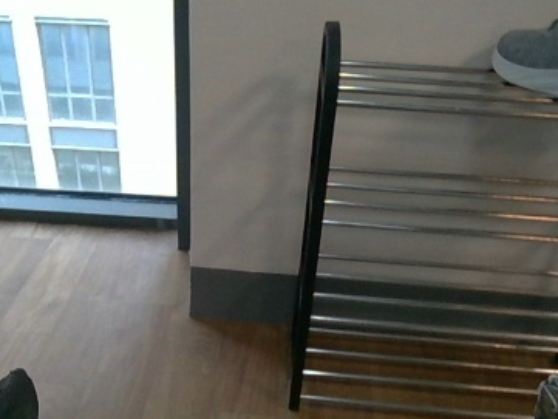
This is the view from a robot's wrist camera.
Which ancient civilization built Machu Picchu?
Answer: The Inca
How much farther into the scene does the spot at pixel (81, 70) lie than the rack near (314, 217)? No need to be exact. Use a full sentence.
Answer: From the viewpoint, the spot at pixel (81, 70) is farther than the rack near (314, 217) by approximately 0.67 m.
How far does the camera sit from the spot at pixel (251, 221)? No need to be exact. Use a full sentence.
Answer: The image puts the spot at pixel (251, 221) at a depth of 1.04 m.
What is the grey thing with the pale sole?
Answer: A shoe
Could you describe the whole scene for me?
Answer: This is an indoor corner with a wood-look floor and a pale wall that has a dark grey baseboard. A mostly empty rack with several tiers of shiny bars stands on the right, with a piece of footwear on top. On the left, a dark-framed window looks out on a bright building with windows of its own.
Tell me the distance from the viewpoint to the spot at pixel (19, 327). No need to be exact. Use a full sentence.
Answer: The camera is separated from the spot at pixel (19, 327) by 0.99 m.
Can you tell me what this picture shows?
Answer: It shows a rack with metal bars and a black side frame standing against a pale wall, next to a window that looks out on another building.
